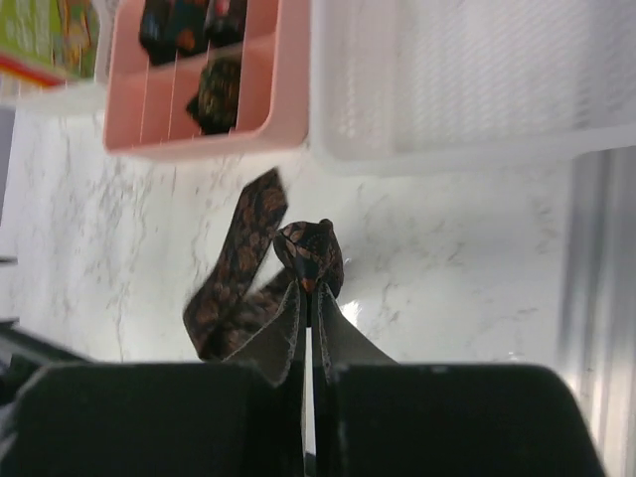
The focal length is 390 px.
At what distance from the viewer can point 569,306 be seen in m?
0.326

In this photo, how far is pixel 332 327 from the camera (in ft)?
0.320

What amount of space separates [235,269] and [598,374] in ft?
1.292

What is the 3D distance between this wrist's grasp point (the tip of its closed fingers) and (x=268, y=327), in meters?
0.051

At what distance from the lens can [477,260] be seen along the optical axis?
1.196ft

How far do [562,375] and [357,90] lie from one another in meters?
0.346

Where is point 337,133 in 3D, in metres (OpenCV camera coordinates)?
(0.020, -0.098, 0.359)

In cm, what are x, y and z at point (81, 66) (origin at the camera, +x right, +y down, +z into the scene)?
(-34.3, -25.4, 56.3)

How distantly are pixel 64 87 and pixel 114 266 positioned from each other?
292 millimetres

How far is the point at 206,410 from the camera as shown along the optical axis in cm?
3.1

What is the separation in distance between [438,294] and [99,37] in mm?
590

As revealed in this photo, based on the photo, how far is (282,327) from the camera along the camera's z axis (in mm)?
98

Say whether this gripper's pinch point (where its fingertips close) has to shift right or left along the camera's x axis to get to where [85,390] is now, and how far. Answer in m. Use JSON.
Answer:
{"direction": "left", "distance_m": 0.018}

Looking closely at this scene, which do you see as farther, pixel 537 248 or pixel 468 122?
pixel 468 122

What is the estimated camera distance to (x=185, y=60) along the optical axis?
494mm

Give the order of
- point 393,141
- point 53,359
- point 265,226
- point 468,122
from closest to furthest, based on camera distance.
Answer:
point 468,122, point 393,141, point 265,226, point 53,359

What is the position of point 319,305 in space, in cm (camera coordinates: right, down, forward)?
(0.1, 2.0, 11.5)

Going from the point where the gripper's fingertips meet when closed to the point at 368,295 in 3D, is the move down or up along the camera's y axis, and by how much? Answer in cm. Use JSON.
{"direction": "down", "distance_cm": 3.9}

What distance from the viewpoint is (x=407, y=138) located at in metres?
0.406

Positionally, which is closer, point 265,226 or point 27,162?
point 265,226

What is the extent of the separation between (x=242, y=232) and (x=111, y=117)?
0.260 metres

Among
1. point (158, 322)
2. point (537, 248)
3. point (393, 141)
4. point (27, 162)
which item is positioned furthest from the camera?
point (27, 162)

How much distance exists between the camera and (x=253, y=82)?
45.1 centimetres

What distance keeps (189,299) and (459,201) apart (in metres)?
0.382

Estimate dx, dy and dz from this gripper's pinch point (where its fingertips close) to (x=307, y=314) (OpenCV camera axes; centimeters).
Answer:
(-0.1, 0.1, -3.8)

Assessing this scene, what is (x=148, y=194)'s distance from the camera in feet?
1.993
